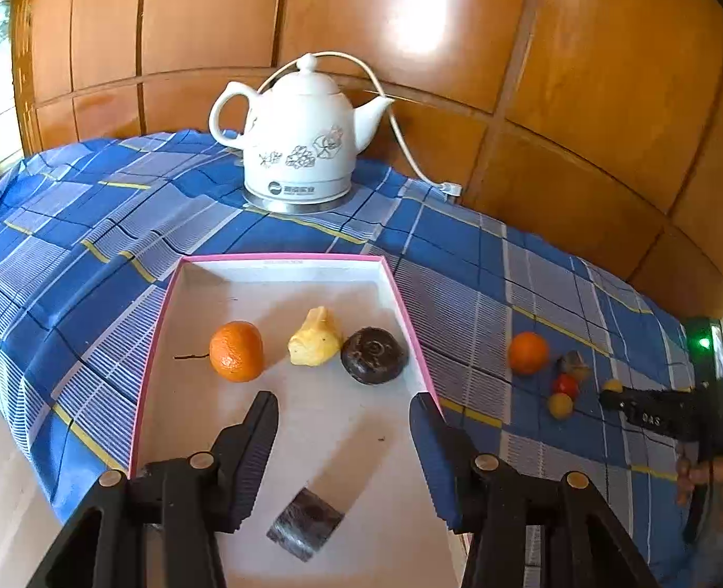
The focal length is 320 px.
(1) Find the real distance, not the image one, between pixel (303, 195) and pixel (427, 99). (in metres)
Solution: 0.268 metres
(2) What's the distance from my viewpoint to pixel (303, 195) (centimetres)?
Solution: 38.0 centimetres
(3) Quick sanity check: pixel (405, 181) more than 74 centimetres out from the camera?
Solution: no
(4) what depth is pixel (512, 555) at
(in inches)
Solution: 1.7 inches
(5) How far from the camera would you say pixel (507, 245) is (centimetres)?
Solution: 44.4 centimetres
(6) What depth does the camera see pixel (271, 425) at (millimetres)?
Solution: 104 millimetres
